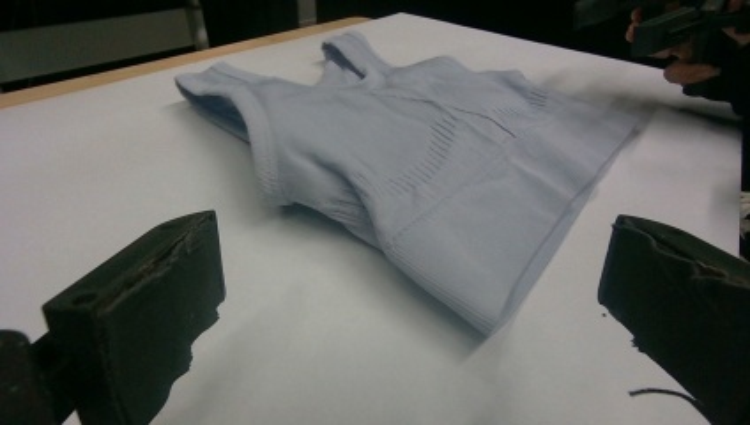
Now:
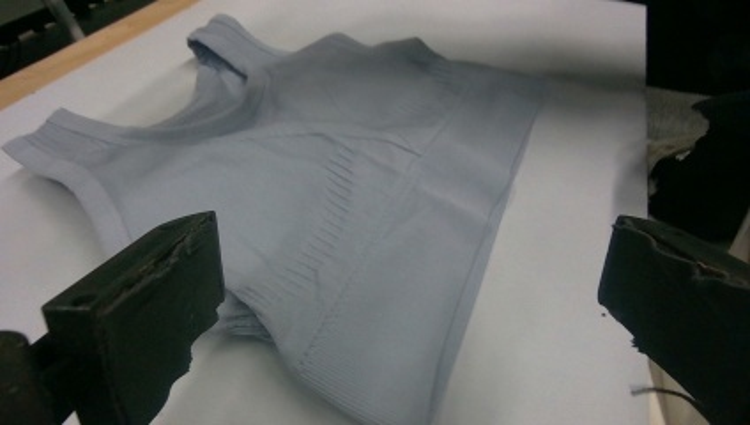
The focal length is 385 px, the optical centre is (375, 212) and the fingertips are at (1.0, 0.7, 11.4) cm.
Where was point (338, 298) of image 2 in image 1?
[432, 208]
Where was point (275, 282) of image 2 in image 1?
[379, 183]
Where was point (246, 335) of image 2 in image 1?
[343, 224]
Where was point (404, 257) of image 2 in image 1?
[491, 204]
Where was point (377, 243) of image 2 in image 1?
[469, 185]
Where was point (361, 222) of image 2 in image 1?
[457, 168]
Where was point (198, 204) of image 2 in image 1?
[323, 128]
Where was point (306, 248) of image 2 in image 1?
[407, 172]
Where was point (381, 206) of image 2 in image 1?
[475, 162]
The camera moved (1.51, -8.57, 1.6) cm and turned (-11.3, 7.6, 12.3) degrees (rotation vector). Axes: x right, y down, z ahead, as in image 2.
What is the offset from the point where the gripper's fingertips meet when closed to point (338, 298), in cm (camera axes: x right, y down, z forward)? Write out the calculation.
Match in image 1: (432, 208)
Lens distortion: small
Corrected for the turn = (432, 208) rotated by (11.3, -7.6, -12.3) degrees = (371, 125)
Disparity in y = 125 − 298 = -173 px
Pixels from centre = 125 − 212 = -87 px
Depth = (focal length × move down − pixels from centre × move ahead) / disparity = (385 × (-8.57) − (-87) × 1.6) / (-173) = (-3299.45 − (-139.2)) / (-173) = -3160.25 / (-173) = 18.3 cm
Right of the camera = (x − centre x) × depth / focal length = (338 − 375) × 18.3 / 385 = -1.8 cm
Down from the camera = (y − centre y) × depth / focal length = (298 − 212) × 18.3 / 385 = 4.1 cm
From the fingertips = (right, down, depth) − fingertips = (-1.8, 4.1, 18.3) − (1.0, 0.7, 11.4) = (-2.8, 3.4, 6.9) cm
Between the fingers? no
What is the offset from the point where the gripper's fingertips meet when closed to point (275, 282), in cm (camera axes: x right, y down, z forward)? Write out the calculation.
Match in image 1: (379, 183)
Lens distortion: small
Corrected for the turn = (379, 183) rotated by (11.3, -7.6, -12.3) degrees = (312, 110)
Disparity in y = 110 − 282 = -172 px
Pixels from centre = 110 − 212 = -102 px
Depth = (focal length × move down − pixels from centre × move ahead) / disparity = (385 × (-8.57) − (-102) × 1.6) / (-172) = (-3299.45 − (-163.2)) / (-172) = -3136.25 / (-172) = 18.2 cm
Right of the camera = (x − centre x) × depth / focal length = (275 − 375) × 18.2 / 385 = -4.7 cm
Down from the camera = (y − centre y) × depth / focal length = (282 − 212) × 18.2 / 385 = 3.3 cm
From the fingertips = (right, down, depth) − fingertips = (-4.7, 3.3, 18.2) − (1.0, 0.7, 11.4) = (-5.7, 2.6, 6.8) cm
Between the fingers? no
